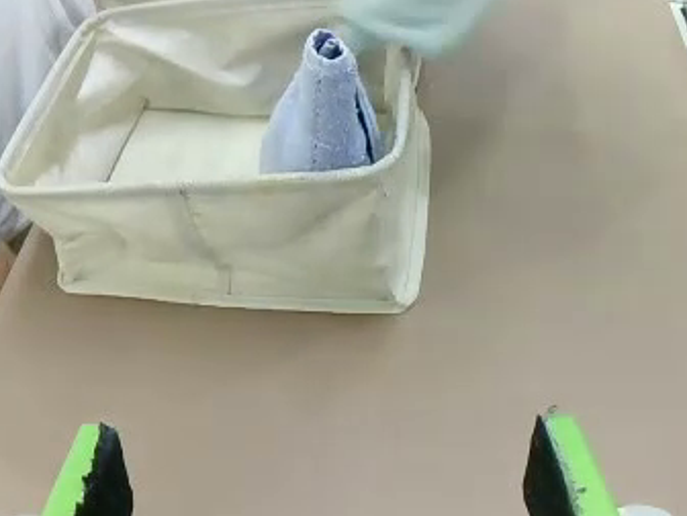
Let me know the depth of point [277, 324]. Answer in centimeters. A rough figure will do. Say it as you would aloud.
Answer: fifty-two centimetres
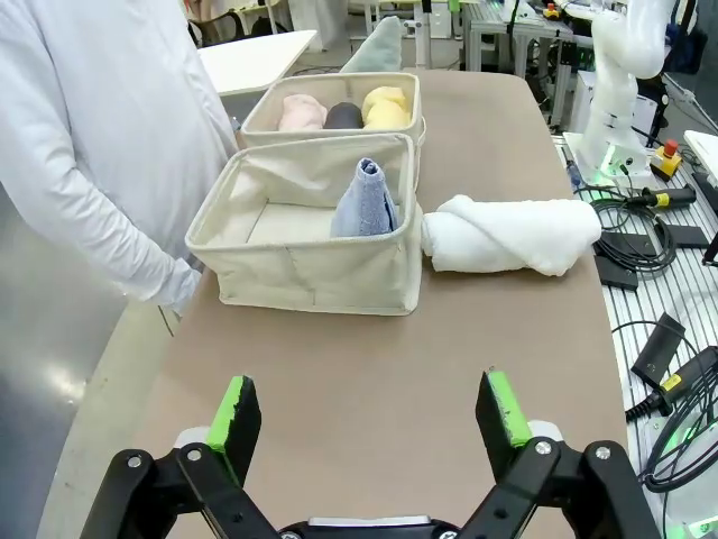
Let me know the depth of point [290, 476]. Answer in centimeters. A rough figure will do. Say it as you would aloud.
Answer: forty centimetres
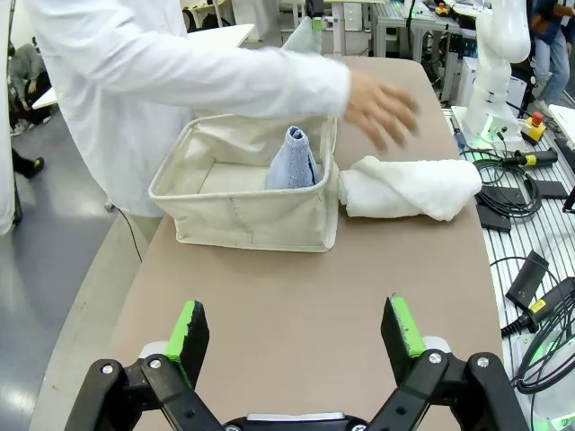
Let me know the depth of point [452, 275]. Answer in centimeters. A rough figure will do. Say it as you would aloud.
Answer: forty-six centimetres
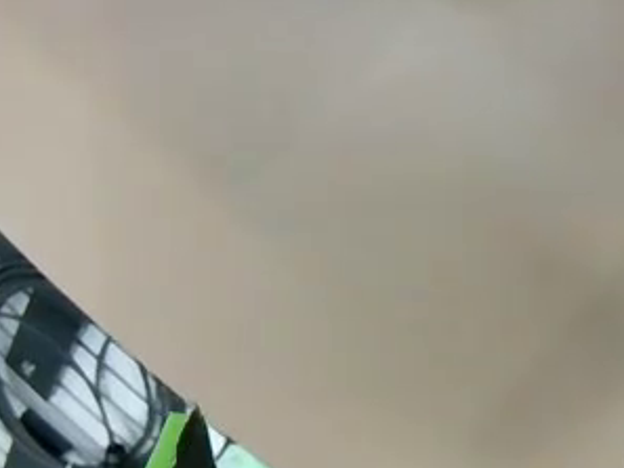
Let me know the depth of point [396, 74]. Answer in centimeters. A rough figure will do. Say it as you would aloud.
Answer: thirty-seven centimetres
